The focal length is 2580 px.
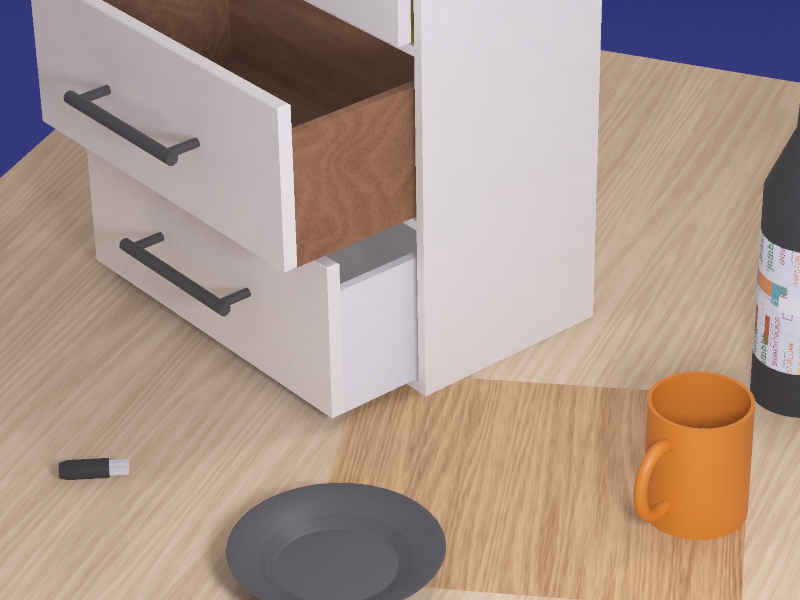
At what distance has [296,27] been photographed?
2.14 m

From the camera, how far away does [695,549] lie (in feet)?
6.19

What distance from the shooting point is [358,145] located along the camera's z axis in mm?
1923

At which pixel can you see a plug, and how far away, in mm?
(92, 468), 1970 mm

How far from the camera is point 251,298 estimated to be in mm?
2054

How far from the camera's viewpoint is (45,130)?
4.11 meters

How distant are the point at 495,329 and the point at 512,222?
9.5cm

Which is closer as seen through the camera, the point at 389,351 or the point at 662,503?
the point at 662,503

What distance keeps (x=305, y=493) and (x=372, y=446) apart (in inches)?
4.04

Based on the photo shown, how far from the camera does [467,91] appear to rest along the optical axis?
1.96 meters

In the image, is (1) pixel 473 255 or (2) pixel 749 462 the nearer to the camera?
(2) pixel 749 462

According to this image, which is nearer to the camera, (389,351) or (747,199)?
(389,351)

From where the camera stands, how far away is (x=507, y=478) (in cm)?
196.7

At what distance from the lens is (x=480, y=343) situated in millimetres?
2084

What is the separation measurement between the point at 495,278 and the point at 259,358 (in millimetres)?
201

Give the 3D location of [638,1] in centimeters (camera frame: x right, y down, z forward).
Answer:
(41.5, -51.9, 448.6)

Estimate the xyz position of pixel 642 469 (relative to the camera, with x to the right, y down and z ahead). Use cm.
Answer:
(17.4, 12.1, 184.7)

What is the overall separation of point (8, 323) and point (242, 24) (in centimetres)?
32.3
